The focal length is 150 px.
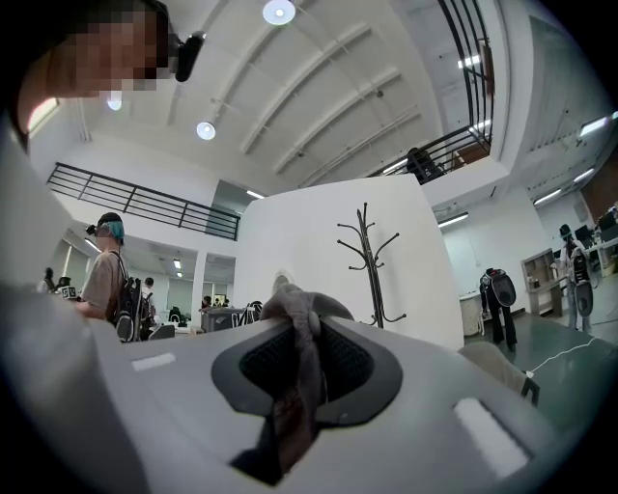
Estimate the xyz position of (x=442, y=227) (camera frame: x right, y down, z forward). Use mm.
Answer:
(3236, -435, 2862)

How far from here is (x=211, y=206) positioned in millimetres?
4557

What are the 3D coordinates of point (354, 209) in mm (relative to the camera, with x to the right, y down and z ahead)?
(419, -340, 1359)

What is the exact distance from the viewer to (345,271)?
4.234 ft

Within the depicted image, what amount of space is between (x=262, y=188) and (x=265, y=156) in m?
1.340

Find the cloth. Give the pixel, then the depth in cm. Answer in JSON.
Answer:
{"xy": [295, 324], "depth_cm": 9.1}

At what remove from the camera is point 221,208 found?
499.3 cm

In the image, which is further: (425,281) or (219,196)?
(219,196)

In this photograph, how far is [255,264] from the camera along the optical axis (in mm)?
2680

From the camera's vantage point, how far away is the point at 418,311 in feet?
2.612

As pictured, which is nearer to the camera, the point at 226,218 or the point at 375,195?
the point at 375,195

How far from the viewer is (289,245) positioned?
2.001 metres

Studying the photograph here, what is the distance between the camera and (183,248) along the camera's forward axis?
293.4cm

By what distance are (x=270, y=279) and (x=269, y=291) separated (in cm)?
19.2

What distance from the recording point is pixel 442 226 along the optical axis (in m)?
2.842

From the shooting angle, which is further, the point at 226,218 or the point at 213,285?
the point at 213,285

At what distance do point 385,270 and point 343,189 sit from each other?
0.966 metres

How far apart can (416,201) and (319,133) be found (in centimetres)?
504.2
